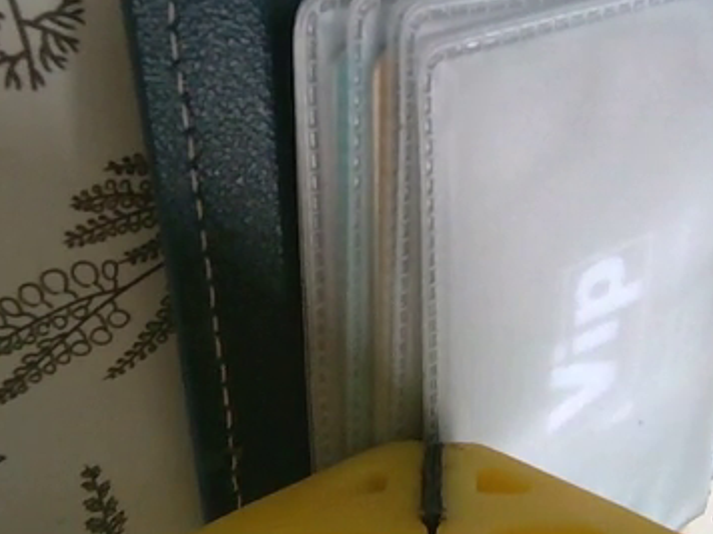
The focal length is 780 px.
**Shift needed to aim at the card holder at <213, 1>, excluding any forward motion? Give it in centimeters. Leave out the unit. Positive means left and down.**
1.9, -5.8

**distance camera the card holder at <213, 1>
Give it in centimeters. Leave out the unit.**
6.8

